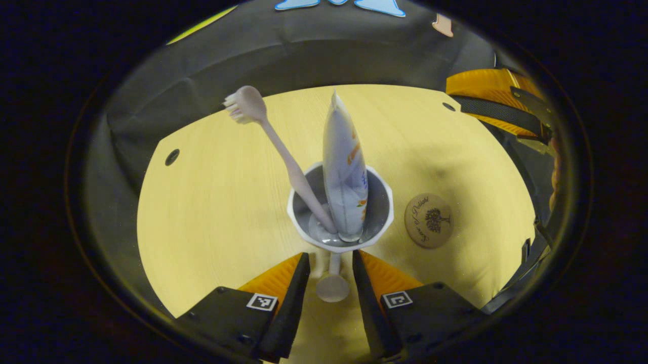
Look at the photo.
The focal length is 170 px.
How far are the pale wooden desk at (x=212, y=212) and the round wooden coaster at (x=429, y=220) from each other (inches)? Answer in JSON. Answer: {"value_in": 14.3}
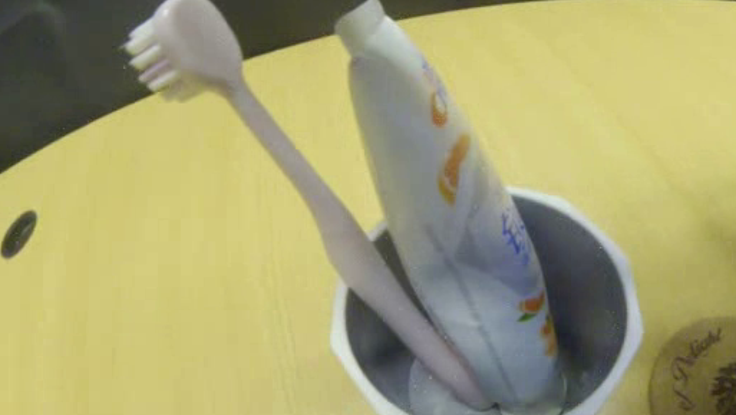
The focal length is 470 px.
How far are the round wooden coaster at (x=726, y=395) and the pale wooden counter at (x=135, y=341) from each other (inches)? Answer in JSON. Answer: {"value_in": 14.5}
